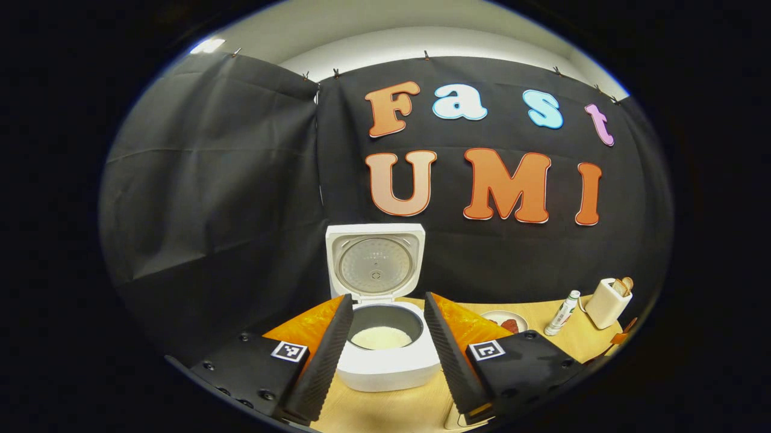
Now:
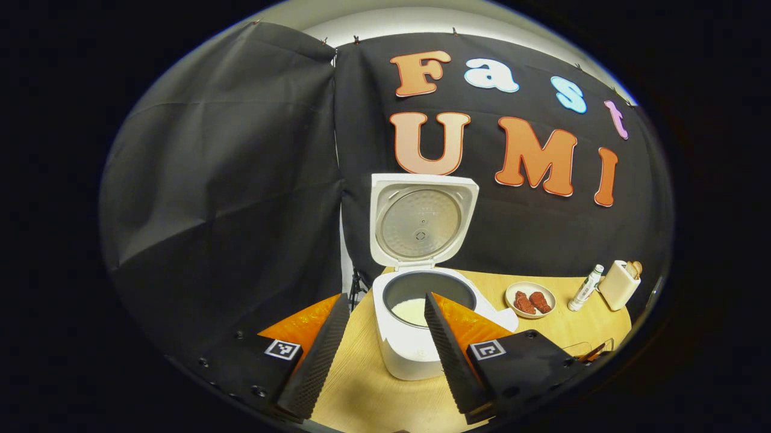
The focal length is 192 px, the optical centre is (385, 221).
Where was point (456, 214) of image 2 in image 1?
[407, 257]
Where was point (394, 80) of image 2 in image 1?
[368, 119]
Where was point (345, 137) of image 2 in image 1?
[328, 178]
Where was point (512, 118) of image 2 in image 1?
[479, 148]
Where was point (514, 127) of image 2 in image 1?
[481, 158]
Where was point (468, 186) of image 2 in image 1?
[414, 232]
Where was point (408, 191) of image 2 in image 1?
[357, 240]
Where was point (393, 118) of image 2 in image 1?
[367, 159]
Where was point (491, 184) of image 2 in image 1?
[461, 219]
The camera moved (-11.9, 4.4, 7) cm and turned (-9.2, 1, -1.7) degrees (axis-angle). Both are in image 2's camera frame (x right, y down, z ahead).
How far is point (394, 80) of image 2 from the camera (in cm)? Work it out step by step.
In image 1: (368, 119)
Lens distortion: too large to triangulate
Depth by eye ≈ 66.1 cm
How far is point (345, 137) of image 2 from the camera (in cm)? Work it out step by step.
In image 1: (328, 178)
Lens distortion: too large to triangulate
Depth by eye ≈ 86.1 cm
